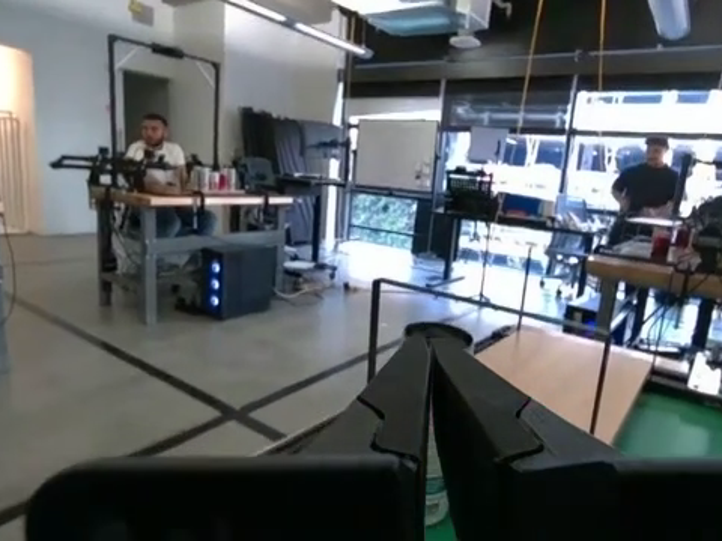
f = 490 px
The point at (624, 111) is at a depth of 4.10 meters.
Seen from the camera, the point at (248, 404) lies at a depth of 2.29 meters.
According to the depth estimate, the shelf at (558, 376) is 0.59 meters from the camera.
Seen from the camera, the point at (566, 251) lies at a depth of 3.51 meters.
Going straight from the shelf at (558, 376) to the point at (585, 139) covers 4.17 meters.
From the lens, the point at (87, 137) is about 4.80 meters away.
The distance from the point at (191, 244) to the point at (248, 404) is 1.48 meters.
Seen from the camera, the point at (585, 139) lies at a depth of 4.17 meters.
